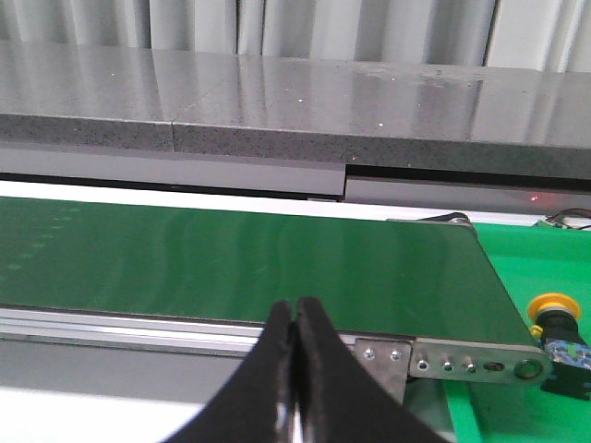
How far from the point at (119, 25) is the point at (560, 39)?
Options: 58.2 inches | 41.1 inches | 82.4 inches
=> 41.1 inches
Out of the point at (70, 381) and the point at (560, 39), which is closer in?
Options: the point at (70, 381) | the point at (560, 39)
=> the point at (70, 381)
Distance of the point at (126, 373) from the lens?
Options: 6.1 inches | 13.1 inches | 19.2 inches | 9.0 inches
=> 13.1 inches
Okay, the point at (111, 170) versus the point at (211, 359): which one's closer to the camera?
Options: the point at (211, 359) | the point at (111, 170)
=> the point at (211, 359)
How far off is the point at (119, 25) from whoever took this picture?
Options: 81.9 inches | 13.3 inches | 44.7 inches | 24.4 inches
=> 44.7 inches
